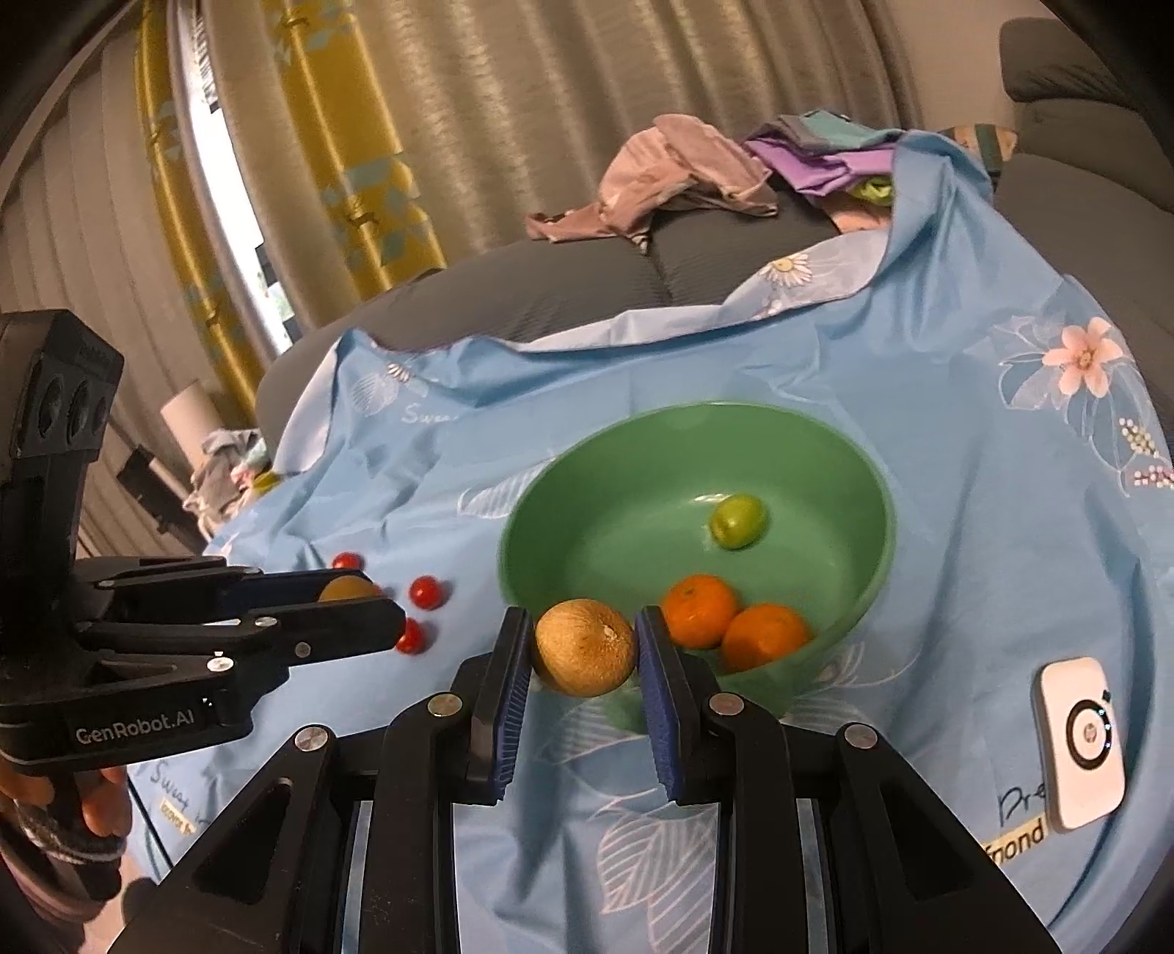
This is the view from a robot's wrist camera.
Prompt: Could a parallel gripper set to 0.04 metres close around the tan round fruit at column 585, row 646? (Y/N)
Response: Y

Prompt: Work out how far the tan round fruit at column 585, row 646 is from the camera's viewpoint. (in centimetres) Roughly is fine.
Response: 10 centimetres

